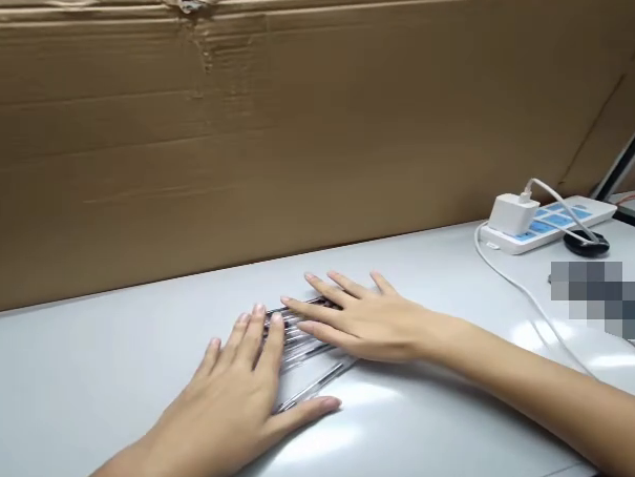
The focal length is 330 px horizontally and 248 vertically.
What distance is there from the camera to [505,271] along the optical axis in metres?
0.42

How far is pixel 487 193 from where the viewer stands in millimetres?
497

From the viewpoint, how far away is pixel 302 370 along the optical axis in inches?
11.84

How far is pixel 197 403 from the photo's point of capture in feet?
0.78

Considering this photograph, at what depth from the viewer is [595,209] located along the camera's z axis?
19.51 inches

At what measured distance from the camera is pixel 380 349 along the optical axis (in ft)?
0.90
